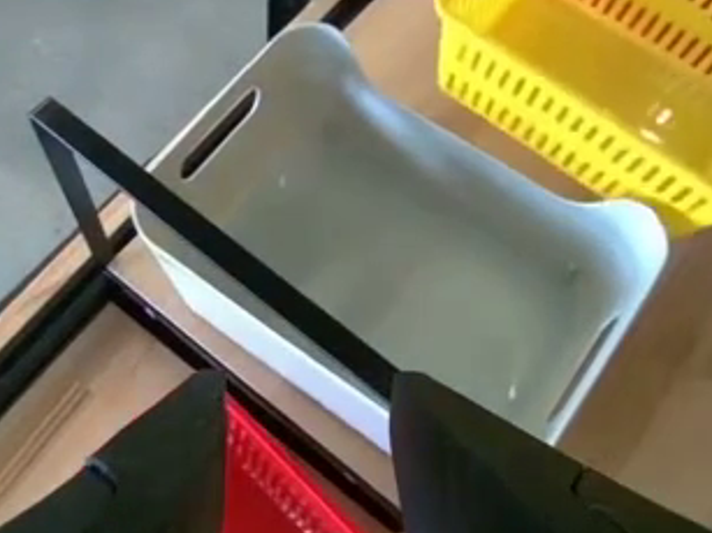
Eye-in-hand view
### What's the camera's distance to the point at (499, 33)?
It's 46.4 centimetres away.

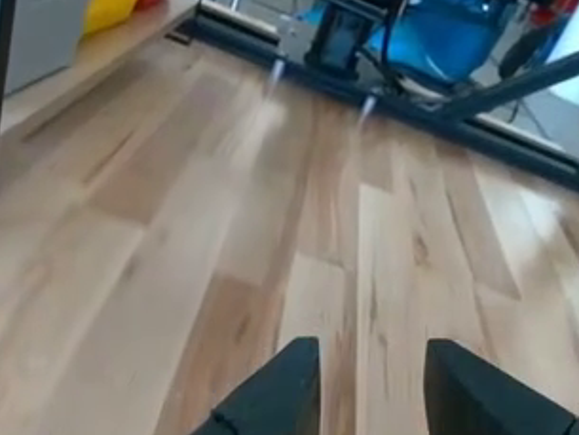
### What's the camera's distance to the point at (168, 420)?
It's 25.4 centimetres away.

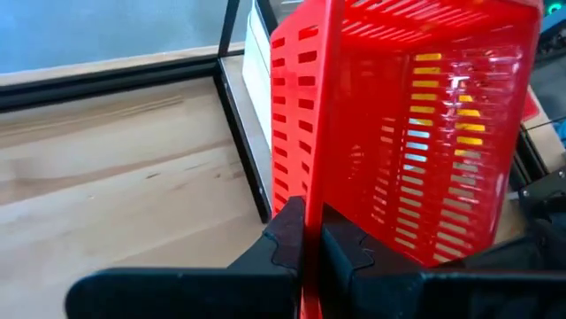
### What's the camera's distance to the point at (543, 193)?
It's 46.6 centimetres away.

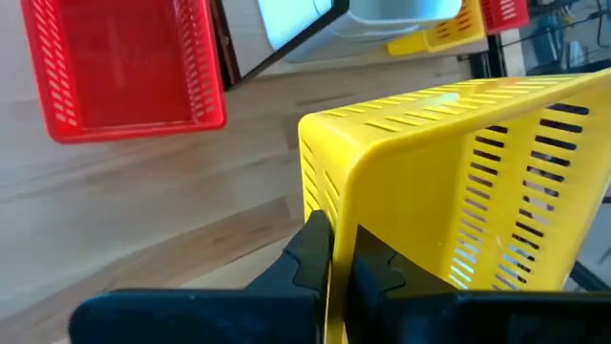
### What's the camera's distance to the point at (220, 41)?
It's 27.7 centimetres away.

